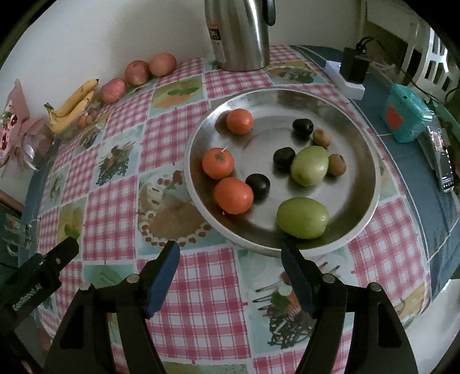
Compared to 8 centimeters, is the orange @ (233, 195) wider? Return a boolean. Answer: False
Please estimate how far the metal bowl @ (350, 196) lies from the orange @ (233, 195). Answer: About 13.5 centimeters
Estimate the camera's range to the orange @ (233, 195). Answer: About 16.3 centimeters
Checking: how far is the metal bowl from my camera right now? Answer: About 16.8 centimeters
